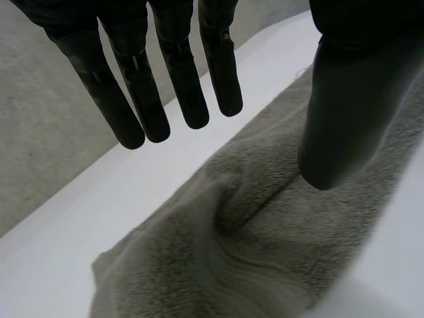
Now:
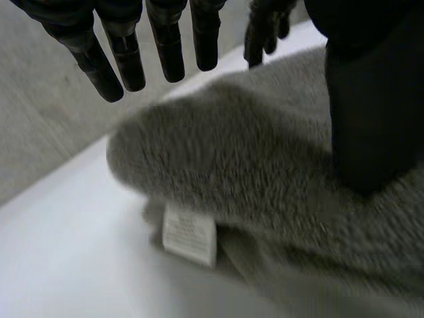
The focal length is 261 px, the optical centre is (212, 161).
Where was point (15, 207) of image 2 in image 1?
[99, 169]
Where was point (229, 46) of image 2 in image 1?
[254, 26]
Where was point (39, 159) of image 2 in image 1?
[107, 133]
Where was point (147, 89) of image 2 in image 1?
hidden
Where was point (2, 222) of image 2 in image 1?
[97, 178]
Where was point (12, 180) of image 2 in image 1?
[88, 150]
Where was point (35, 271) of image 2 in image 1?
[160, 193]
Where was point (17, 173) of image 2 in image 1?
[91, 144]
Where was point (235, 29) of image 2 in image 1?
[258, 13]
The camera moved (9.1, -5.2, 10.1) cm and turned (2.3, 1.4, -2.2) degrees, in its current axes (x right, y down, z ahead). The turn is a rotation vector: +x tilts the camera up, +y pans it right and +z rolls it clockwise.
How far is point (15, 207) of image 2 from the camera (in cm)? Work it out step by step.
In image 1: (99, 169)
Lens distortion: small
Without the rotation = (99, 169) rotated by (-2.3, -1.4, 2.2) degrees = (91, 175)
Parallax in x = 91 − 15 = 76 px
Pixels from centre = 91 − 212 = -121 px
Depth = (focal length × move right − pixels from centre × move ahead) ÷ parallax = (261 × 9.1 − (-121) × 10.1) ÷ 76 = (2375.1 − (-1222.1)) ÷ 76 = 3597.2 ÷ 76 = 47.3 cm
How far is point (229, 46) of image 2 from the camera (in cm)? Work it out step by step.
In image 1: (254, 26)
Lens distortion: small
Without the rotation = (254, 26) rotated by (-2.3, -1.4, 2.2) degrees = (252, 41)
Parallax in x = 252 − 229 = 23 px
Pixels from centre = 252 − 212 = 40 px
Depth = (focal length × move right − pixels from centre × move ahead) ÷ parallax = (261 × 9.1 − 40 × 10.1) ÷ 23 = (2375.1 − 404) ÷ 23 = 1971.1 ÷ 23 = 85.7 cm
